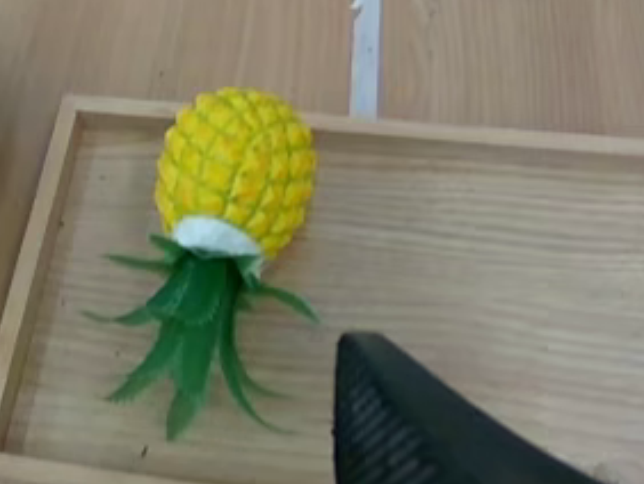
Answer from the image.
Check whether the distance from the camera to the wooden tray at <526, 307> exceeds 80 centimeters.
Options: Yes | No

No

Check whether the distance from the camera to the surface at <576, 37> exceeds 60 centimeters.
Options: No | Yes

No

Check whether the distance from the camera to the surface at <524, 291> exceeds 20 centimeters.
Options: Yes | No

Yes

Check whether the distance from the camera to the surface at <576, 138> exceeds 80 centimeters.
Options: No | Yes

No

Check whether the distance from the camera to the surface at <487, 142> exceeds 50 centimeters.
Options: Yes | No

No

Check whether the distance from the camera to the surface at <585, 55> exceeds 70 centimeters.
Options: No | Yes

No

